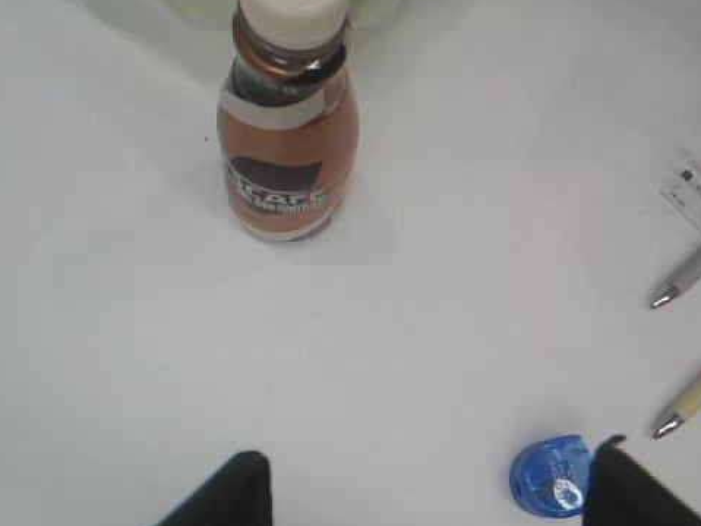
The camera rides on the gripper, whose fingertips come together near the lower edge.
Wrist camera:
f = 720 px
> Hey, is the hand aimed at the brown bottle to within about 3 cm? Reply YES or NO.
NO
> In this picture, the blue pencil sharpener is left of the gripper or right?
Right
> How far must the jaws travel forward to reach the level of the blue pencil sharpener?
Roughly 18.9 cm
> would 20 cm of forward travel leave the gripper short of the brown bottle
Reply YES or NO.
NO
